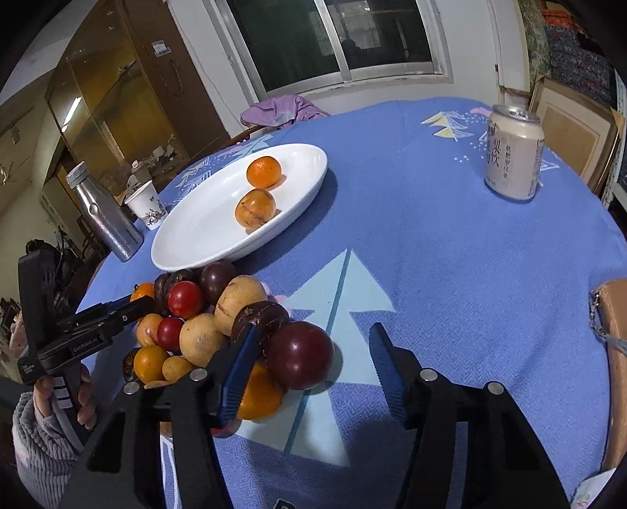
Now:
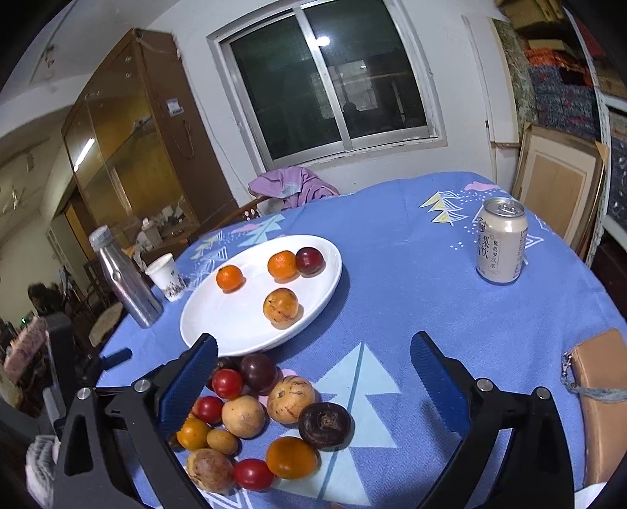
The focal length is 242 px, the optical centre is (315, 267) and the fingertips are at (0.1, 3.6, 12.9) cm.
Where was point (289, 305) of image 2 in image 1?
[263, 204]
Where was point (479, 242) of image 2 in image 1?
[488, 149]
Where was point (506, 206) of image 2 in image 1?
[518, 113]
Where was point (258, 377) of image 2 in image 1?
[218, 289]
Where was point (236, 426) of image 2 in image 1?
[192, 351]
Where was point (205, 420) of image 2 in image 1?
[165, 347]
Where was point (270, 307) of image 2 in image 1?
[241, 208]
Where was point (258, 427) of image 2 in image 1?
[216, 352]
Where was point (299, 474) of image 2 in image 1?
[256, 412]
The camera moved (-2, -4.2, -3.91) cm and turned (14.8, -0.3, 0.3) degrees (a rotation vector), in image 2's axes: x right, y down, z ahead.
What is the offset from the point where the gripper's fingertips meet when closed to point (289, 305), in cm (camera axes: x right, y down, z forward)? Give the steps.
Match in image 1: (263, 204)
Lens distortion: small
Corrected for the turn = (263, 204) rotated by (-14.8, 0.3, -0.3) degrees = (266, 268)
Disparity in y = 268 − 305 = -37 px
Pixels from centre = 268 − 267 = 1 px
Depth = (focal length × move down − pixels from centre × move ahead) / disparity = (242 × (-4.2) − 1 × (-3.91)) / (-37) = (-1016.4 − (-3.91)) / (-37) = -1012.49 / (-37) = 27.4 cm
Right of the camera = (x − centre x) × depth / focal length = (289 − 315) × 27.4 / 242 = -2.9 cm
Down from the camera = (y − centre y) × depth / focal length = (305 − 267) × 27.4 / 242 = 4.3 cm
From the fingertips = (right, down, depth) − fingertips = (-2.9, 4.3, 27.4) − (0.1, 3.6, 12.9) = (-3.0, 0.7, 14.5) cm
Between the fingers? no
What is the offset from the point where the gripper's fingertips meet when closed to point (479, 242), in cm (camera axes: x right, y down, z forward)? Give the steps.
Match in image 1: (488, 149)
Lens distortion: too large to triangulate
Depth ≈ 23.9 cm
Right of the camera ≈ 19.6 cm
Down from the camera ≈ -3.0 cm
From the fingertips = (right, down, depth) − fingertips = (19.6, -3.0, 23.9) − (0.1, 3.6, 12.9) = (19.5, -6.6, 11.0) cm
Between the fingers? no
